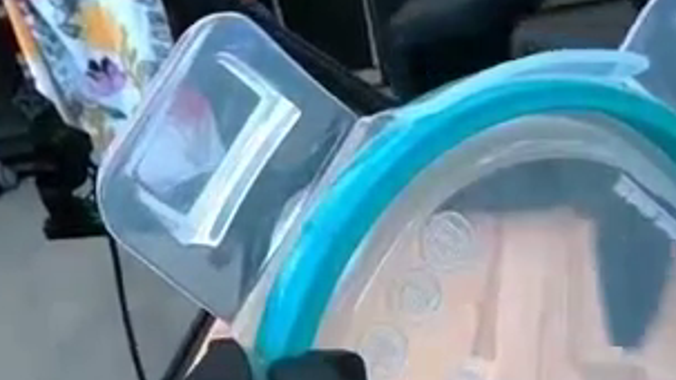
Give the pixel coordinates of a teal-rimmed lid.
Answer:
(529,293)

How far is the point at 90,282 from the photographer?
2220 millimetres

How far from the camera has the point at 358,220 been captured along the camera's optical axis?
11.1cm

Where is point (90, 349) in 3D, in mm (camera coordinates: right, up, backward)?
(-681, -440, -1907)

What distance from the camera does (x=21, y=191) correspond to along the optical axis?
2.996 metres

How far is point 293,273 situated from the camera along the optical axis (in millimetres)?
107

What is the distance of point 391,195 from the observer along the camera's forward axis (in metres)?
0.116

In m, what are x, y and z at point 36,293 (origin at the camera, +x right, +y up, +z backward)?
(-0.973, -0.333, -2.217)

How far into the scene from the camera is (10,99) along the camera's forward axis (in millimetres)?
743

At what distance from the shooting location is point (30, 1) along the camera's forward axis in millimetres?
2370

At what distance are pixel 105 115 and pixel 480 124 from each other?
2583mm

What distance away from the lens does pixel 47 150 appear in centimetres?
76.6

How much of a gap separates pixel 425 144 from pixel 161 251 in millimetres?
50
